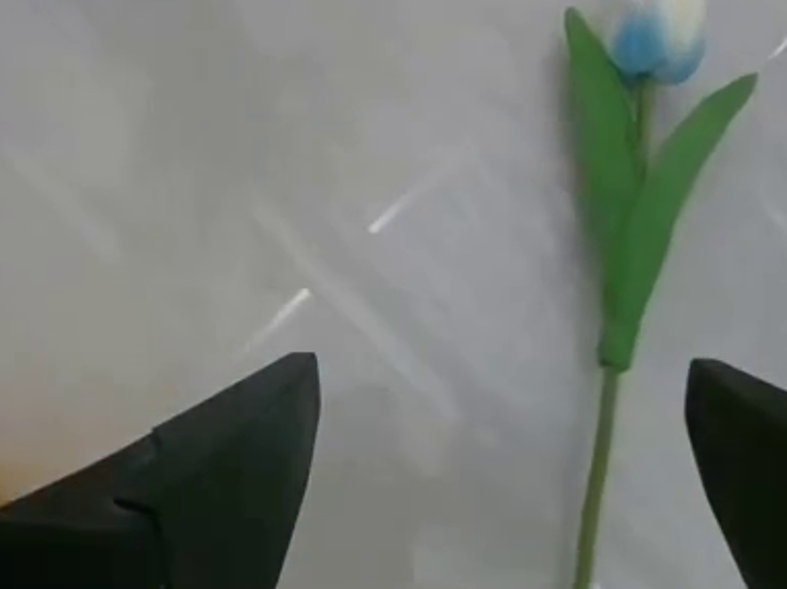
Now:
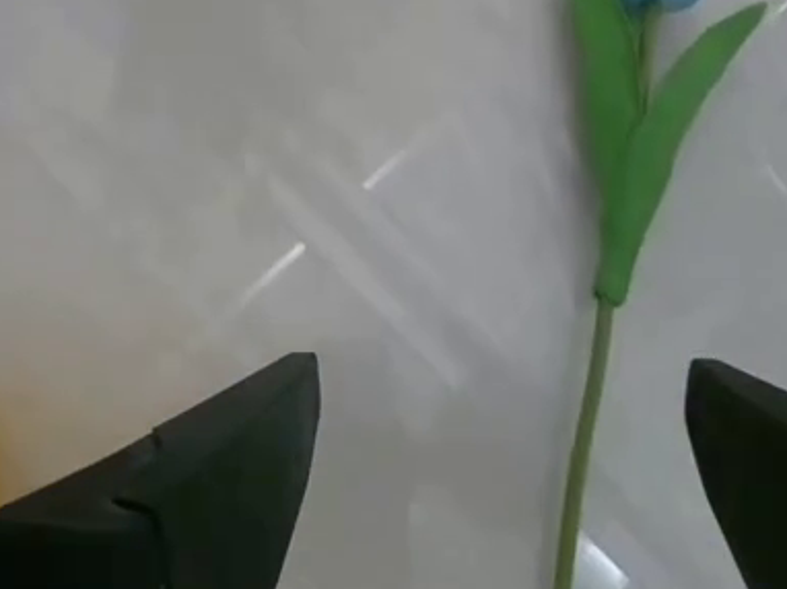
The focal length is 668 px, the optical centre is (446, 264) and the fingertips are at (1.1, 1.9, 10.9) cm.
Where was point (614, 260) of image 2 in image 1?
[618, 330]
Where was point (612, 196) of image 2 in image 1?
[614, 266]
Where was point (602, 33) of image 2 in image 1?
[601, 107]
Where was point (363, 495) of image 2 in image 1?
[369, 537]
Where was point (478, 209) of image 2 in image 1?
[482, 266]
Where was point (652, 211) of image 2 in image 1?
[652, 282]
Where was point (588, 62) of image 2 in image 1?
[587, 134]
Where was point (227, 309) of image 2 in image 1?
[235, 355]
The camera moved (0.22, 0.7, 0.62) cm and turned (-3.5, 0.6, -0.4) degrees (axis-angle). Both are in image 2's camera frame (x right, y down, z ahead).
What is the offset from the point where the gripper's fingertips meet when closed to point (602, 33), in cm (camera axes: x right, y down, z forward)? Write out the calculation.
In image 1: (601, 107)
Lens distortion: small
Without the rotation = (601, 107) rotated by (3.5, -0.6, 0.4) degrees = (597, 65)
Shift in y = 65 − 33 = 32 px
Pixels from centre = 65 − 264 = -199 px
Depth = (focal length × move down − pixels from centre × move ahead) ÷ shift = (668 × 0.7 − (-199) × 0.62) ÷ 32 = (467.6 − (-123.38)) ÷ 32 = 590.98 ÷ 32 = 18.5 cm
Right of the camera = (x − centre x) × depth ÷ focal length = (602 − 446) × 18.5 ÷ 668 = 4.3 cm
Down from the camera = (y − centre y) × depth ÷ focal length = (33 − 264) × 18.5 ÷ 668 = -6.4 cm
Offset = (right, down, depth) − fingertips = (4.3, -6.4, 18.5) − (1.1, 1.9, 10.9) = (3.2, -8.3, 7.6) cm
Is that point where the fingertips would close? no
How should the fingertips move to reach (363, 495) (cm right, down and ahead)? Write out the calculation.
In image 1: (369, 537)
Lens distortion: small
Without the rotation = (369, 537) rotated by (3.5, -0.6, 0.4) degrees = (362, 490)
Shift in y = 490 − 495 = -5 px, too small to triangulate
Depth by eye ≈ 17.5 cm
Right of the camera = (x − centre x) × depth ÷ focal length = (363 − 446) × 17.5 ÷ 668 = -2.2 cm
Down from the camera = (y − centre y) × depth ÷ focal length = (495 − 264) × 17.5 ÷ 668 = 6.1 cm
Offset = (right, down, depth) − fingertips = (-2.2, 6.1, 17.5) − (1.1, 1.9, 10.9) = (-3.3, 4.2, 6.6) cm
Is that point where the fingertips would close? no
